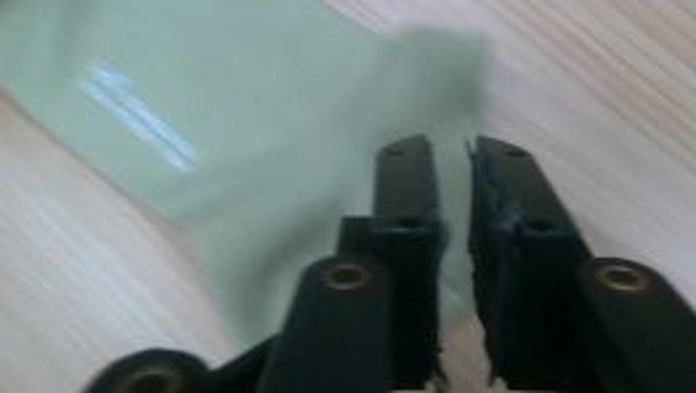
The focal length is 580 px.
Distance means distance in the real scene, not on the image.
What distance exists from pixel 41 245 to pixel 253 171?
0.060 m

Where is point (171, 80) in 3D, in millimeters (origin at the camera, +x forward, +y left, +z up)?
(167, 50, 33)

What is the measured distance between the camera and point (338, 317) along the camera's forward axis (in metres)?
0.065

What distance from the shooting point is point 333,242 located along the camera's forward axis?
141 millimetres

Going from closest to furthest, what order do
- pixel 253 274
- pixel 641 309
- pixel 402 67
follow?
1. pixel 641 309
2. pixel 253 274
3. pixel 402 67

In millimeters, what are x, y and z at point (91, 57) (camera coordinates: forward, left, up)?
(171, 74, 41)

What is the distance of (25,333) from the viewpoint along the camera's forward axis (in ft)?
0.505

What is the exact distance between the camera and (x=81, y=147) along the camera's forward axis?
0.538ft

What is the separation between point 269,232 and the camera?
0.467 ft

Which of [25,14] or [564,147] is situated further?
[25,14]

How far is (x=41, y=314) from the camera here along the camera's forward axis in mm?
155

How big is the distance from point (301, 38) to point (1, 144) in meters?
0.089

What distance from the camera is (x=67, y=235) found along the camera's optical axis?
15.9cm

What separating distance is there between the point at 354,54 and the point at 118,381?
0.121 m

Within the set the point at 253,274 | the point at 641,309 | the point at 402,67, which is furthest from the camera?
the point at 402,67

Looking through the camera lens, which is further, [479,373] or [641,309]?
[479,373]

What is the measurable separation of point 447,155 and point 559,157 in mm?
31

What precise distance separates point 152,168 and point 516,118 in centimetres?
10.0

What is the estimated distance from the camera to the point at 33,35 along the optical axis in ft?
0.572

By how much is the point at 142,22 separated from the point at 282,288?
92 millimetres

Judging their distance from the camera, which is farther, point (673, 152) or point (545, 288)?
point (673, 152)

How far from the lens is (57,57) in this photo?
0.172 m

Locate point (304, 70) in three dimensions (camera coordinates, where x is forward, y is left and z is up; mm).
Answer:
(164, 12, 36)
